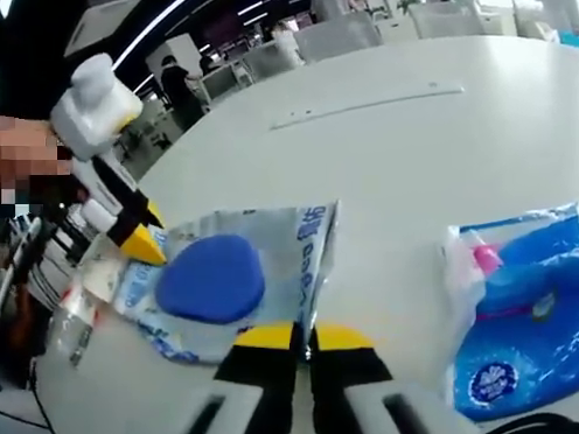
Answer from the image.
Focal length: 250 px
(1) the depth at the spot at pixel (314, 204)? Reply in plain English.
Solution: Depth: 198 millimeters.
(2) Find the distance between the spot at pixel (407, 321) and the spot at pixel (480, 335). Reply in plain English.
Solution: approx 40 millimeters
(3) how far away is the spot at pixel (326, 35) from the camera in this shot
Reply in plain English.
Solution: 1071 millimeters or so.
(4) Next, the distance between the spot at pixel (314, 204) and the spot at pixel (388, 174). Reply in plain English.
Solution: Roughly 66 millimeters.
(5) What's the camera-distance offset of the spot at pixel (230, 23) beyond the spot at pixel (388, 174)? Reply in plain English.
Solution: About 2392 millimeters further away.
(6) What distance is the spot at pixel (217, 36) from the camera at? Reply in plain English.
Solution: Somewhere near 2718 millimeters.
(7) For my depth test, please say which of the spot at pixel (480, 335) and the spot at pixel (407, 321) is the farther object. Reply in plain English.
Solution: That would be the spot at pixel (407, 321).
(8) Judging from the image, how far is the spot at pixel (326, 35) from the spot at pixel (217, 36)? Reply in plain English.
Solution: ~2611 millimeters
